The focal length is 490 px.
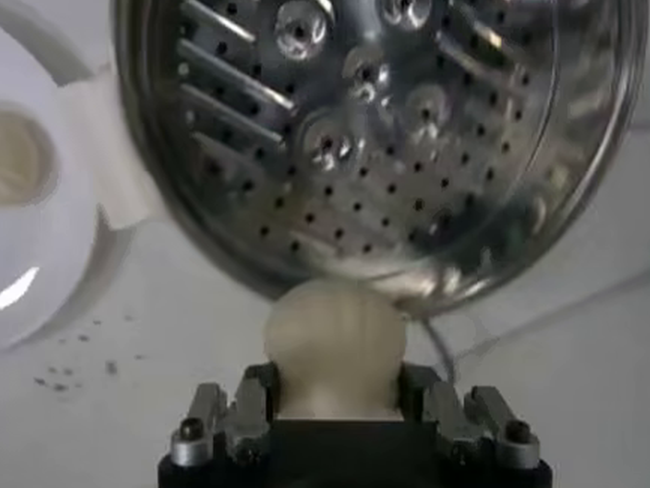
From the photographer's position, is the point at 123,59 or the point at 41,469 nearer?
the point at 123,59

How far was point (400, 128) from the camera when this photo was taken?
0.35 m

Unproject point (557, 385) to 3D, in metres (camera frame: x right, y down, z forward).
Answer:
(0.294, 0.179, 0.621)

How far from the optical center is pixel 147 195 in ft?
0.89

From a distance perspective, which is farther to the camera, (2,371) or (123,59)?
(2,371)

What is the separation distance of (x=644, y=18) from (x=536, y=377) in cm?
44.2

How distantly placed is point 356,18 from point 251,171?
0.12m

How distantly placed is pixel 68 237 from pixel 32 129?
0.10 metres

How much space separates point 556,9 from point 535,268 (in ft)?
1.02

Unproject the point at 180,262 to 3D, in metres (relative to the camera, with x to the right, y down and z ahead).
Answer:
(-0.143, 0.018, 0.482)

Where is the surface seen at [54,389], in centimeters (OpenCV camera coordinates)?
(-27.4, 14.8, 48.5)

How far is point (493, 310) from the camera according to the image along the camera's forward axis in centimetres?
57.6

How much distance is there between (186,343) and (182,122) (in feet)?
0.86

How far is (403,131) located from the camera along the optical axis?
34.8 cm

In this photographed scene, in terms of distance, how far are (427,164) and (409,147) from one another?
0.060ft

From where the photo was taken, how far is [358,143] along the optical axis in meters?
0.34

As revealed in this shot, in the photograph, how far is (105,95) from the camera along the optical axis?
0.825ft

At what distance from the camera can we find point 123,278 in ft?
1.55

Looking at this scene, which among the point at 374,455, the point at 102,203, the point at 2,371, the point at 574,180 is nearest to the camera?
the point at 374,455

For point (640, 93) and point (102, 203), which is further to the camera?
point (640, 93)

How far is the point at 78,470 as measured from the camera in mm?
511

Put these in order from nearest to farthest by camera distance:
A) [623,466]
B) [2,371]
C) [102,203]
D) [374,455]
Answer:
[374,455] < [102,203] < [2,371] < [623,466]

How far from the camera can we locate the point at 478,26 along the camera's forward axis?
0.34 metres
